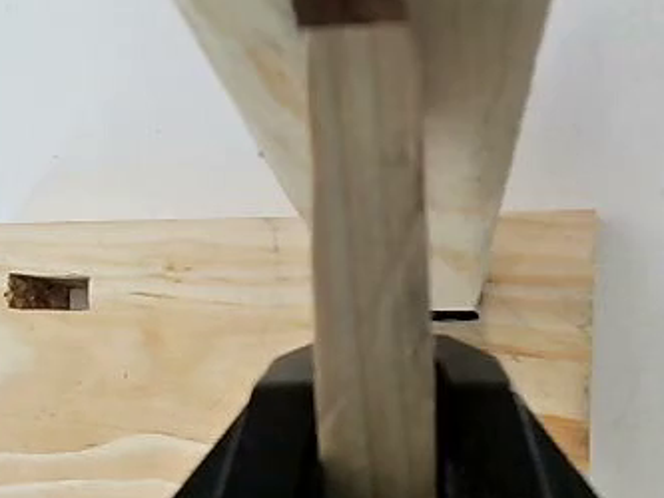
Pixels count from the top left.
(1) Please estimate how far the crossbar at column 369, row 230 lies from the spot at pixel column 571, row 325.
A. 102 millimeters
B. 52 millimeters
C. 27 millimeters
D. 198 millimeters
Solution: A
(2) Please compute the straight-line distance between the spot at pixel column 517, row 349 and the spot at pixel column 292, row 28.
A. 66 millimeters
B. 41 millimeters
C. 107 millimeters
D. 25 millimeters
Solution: C
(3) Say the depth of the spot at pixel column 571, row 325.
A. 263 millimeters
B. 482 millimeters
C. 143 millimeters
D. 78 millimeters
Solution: C
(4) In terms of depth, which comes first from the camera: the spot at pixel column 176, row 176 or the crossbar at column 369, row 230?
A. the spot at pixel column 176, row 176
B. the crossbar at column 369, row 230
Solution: B
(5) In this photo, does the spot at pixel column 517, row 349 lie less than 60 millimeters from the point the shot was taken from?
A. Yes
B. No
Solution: B
